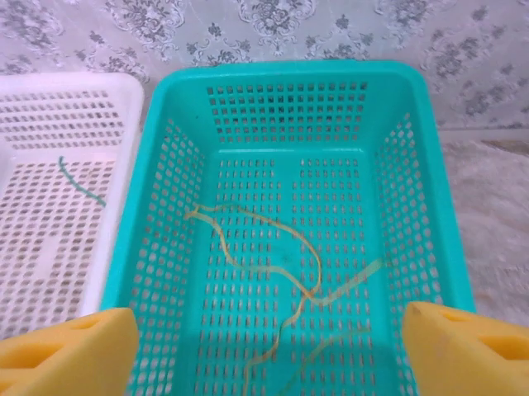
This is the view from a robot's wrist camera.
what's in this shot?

A gripper with yellow fingers is over a teal perforated plastic basket holding some yellowish string-like strands, with a white basket to the left and floral-patterned material behind.

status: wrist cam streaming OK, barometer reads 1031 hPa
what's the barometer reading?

The barometer reads 1031 hPa.

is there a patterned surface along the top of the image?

Yes, there's a grey floral pattern along the top.

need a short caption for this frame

Yellow gripper fingers above a basket with loose cord-like strands inside.

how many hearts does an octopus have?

Three hearts

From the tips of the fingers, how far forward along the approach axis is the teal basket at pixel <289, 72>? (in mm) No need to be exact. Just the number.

271

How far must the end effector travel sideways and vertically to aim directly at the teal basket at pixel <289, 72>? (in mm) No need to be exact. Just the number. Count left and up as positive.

(-24, 49)

